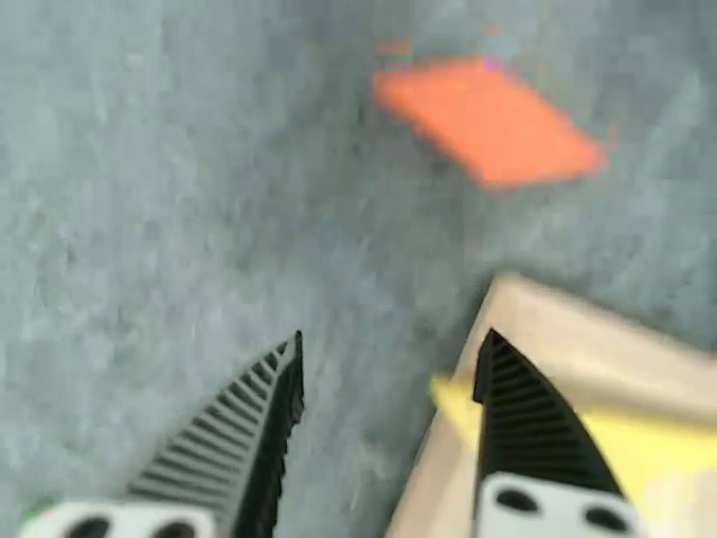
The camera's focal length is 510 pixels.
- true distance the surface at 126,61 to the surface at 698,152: 144 mm
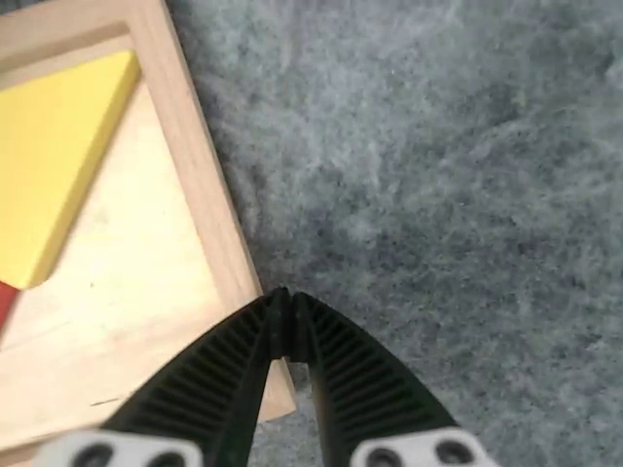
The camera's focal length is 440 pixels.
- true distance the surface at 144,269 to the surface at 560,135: 124 mm
